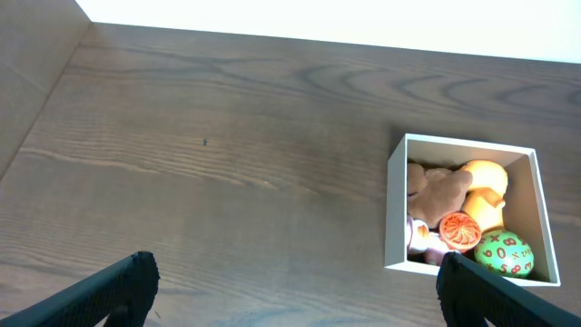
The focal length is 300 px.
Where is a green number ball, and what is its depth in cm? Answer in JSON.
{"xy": [503, 252], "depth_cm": 37.3}
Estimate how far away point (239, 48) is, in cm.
64.6
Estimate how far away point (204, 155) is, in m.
0.548
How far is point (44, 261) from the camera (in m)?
0.483
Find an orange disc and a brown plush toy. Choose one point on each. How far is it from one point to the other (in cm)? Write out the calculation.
Orange disc: pixel (460, 234), depth ≈ 40.0 cm
Brown plush toy: pixel (438, 185), depth ≈ 42.3 cm
Gap in the image plane ≈ 6.8 cm
Depth gap = 42.3 − 40.0 = 2.3 cm
Straight-line distance = √(gap in the image plane² + depth gap²) = √(6.8² + 2.3²) = 7.2 cm
